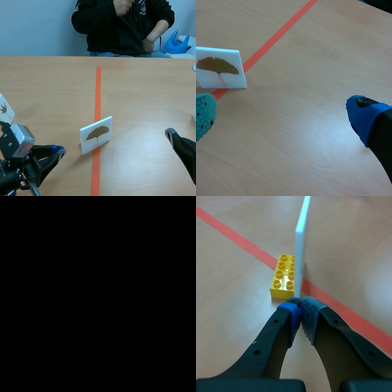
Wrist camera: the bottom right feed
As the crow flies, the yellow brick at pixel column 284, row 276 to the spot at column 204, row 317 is 0.11 m.
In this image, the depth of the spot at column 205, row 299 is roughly 0.20 m.
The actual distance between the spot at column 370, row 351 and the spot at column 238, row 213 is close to 0.34 m.
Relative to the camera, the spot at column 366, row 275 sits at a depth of 0.24 m.
